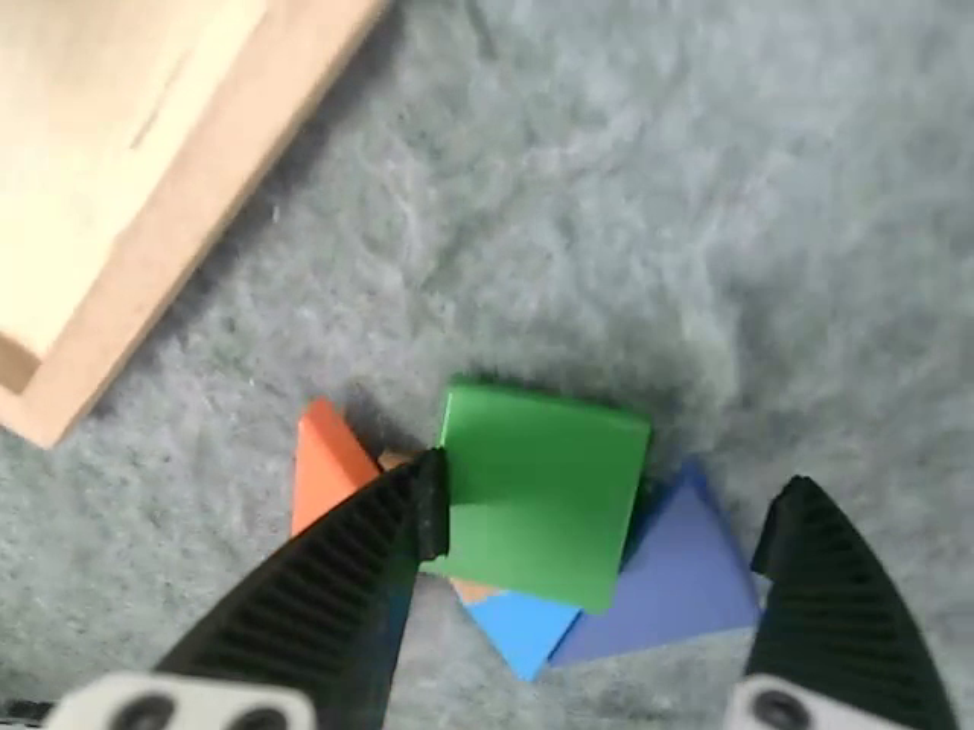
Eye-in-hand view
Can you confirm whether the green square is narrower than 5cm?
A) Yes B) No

A) Yes

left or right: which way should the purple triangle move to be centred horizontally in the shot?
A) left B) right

A) left

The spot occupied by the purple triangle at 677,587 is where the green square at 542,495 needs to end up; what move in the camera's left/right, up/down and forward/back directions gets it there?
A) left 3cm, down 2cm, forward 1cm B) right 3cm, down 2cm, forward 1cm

B) right 3cm, down 2cm, forward 1cm

